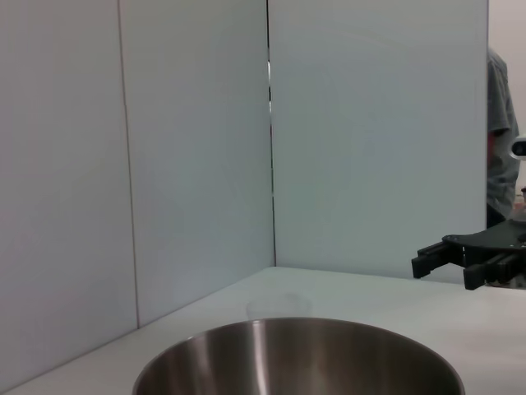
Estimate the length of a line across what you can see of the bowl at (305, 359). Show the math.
Physical size ≈ 20.6 cm
Edge pixels: (157, 356), (440, 356)
Apparent size = 440 − 157 = 283 px
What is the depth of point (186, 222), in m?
0.80
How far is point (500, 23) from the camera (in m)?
1.97
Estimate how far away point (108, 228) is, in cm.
65.5
